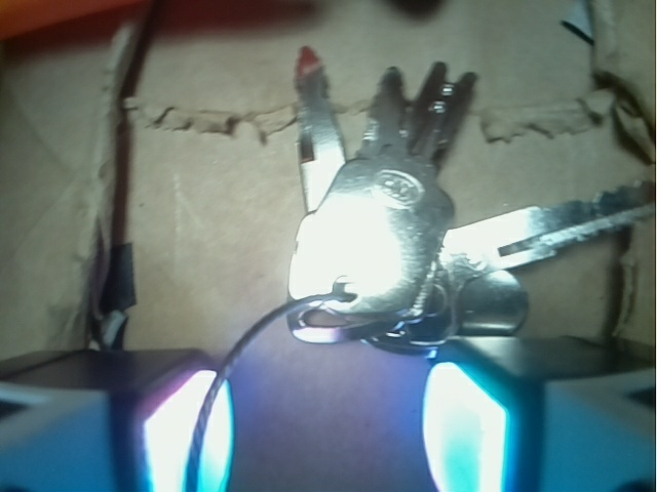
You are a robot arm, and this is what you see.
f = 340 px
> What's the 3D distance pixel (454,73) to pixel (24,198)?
10.2 cm
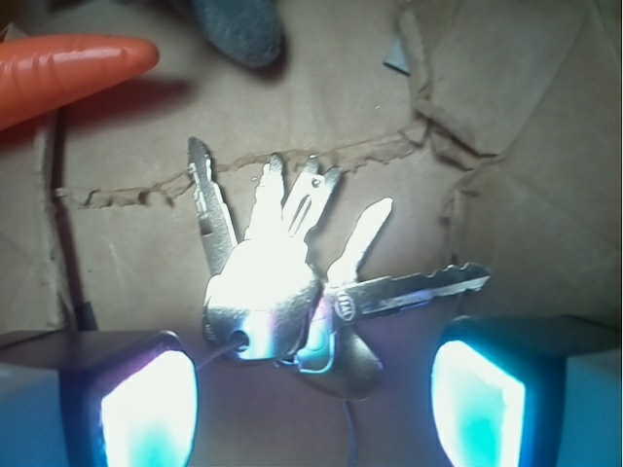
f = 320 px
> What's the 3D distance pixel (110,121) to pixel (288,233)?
6.1 cm
